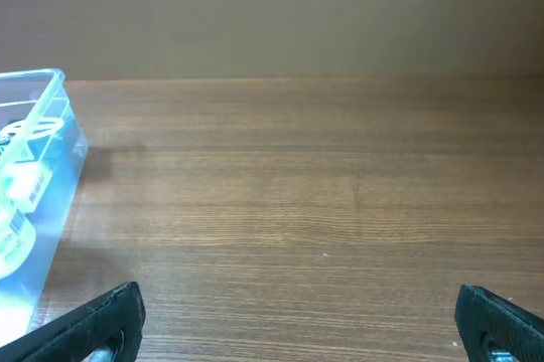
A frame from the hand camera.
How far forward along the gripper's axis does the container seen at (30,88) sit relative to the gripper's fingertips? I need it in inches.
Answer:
11.8 inches in the pointing direction.
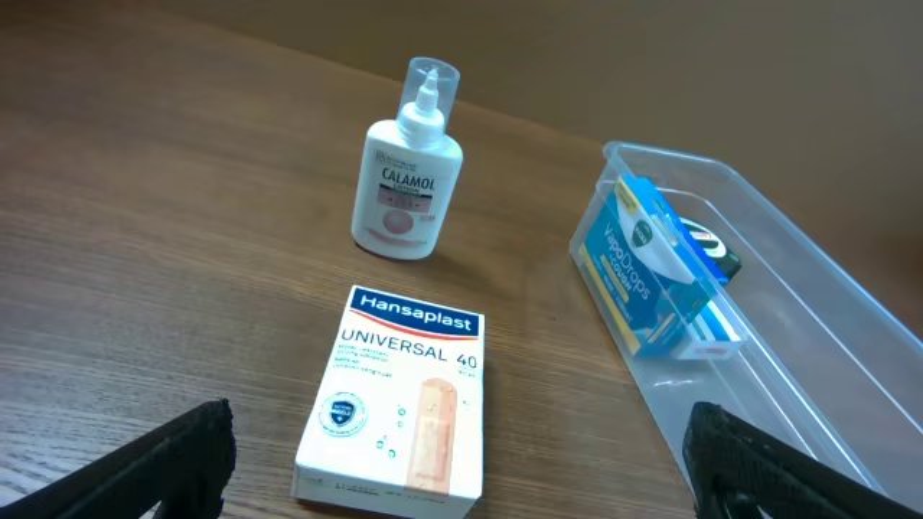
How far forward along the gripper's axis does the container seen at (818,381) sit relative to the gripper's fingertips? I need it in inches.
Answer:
6.6 inches in the pointing direction.
